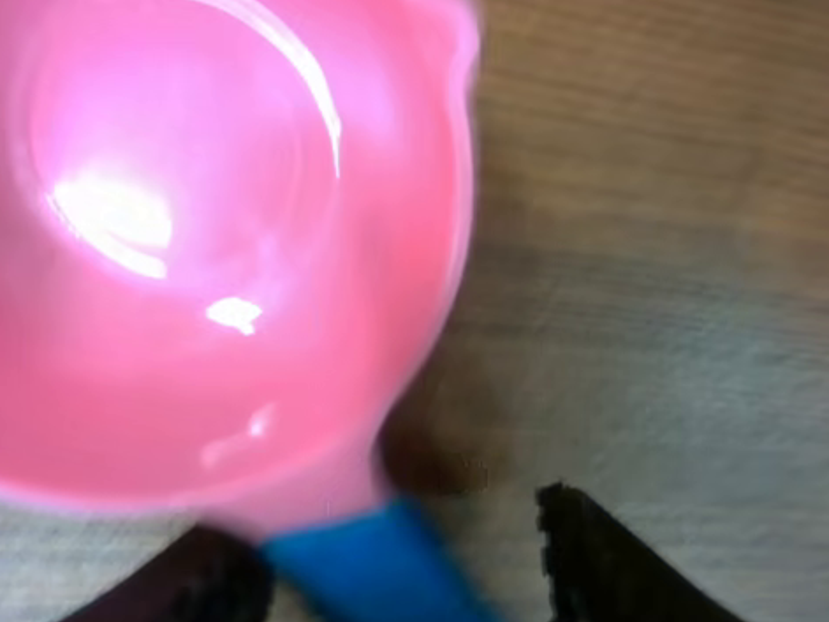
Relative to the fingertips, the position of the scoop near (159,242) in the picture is higher.
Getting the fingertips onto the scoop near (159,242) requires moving 1.5 in to the left, 1.7 in up and 0.4 in forward.
